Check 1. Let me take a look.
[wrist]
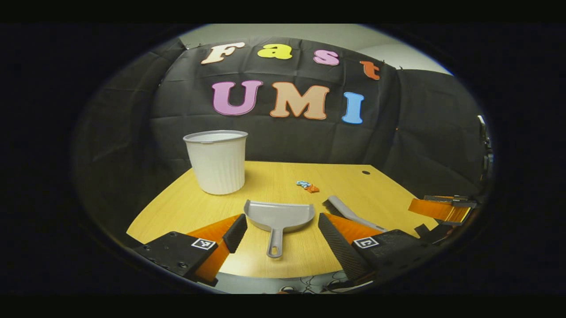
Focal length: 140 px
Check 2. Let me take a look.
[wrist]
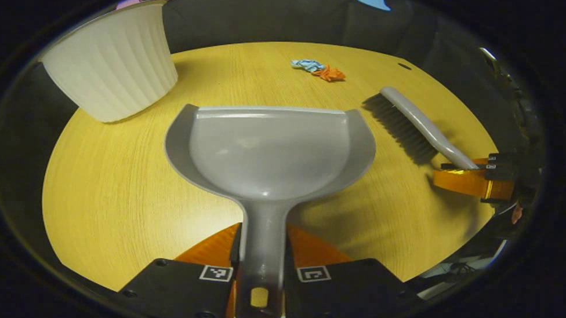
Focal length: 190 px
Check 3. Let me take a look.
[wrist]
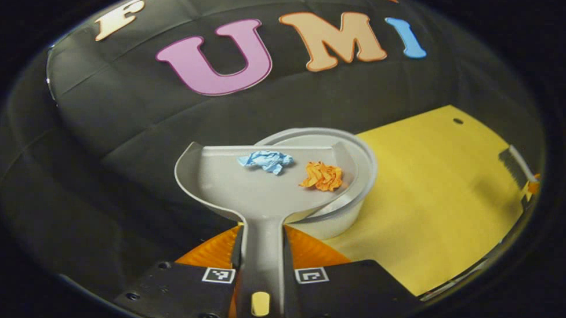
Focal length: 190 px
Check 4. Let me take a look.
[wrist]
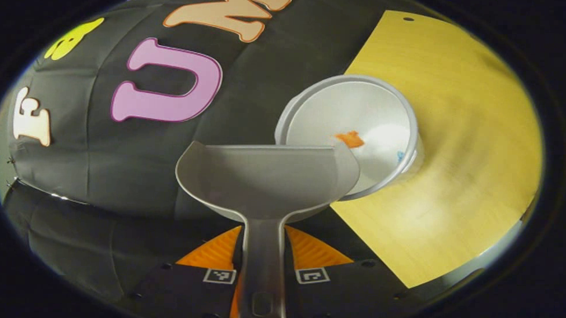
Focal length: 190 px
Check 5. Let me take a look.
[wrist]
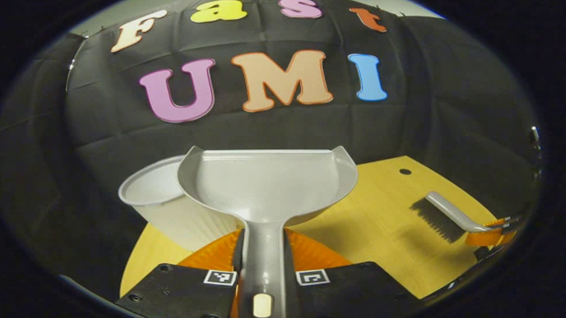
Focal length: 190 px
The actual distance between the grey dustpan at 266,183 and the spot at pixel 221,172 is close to fifty-six millimetres.
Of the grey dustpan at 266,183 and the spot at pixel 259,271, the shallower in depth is the spot at pixel 259,271.
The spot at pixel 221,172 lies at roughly two hundred nine millimetres from the camera.
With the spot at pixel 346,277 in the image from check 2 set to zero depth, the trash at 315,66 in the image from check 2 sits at two hundred fifty-three millimetres.
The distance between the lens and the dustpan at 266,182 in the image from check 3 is one hundred eighty-five millimetres.
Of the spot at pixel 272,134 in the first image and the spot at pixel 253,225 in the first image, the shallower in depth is the spot at pixel 253,225 in the first image.
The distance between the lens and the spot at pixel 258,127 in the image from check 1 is six hundred eighty-eight millimetres.
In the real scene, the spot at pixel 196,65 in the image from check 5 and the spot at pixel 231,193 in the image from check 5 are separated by five hundred seventy-two millimetres, point to point.
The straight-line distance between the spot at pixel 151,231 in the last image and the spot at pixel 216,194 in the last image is five hundred forty-seven millimetres.
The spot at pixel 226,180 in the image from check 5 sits two hundred two millimetres from the camera.
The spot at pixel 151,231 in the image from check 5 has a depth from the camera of four hundred eighty-four millimetres.
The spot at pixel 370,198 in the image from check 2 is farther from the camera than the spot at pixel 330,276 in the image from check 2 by one hundred thirteen millimetres.
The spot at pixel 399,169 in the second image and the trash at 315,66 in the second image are two hundred fifty-six millimetres apart.
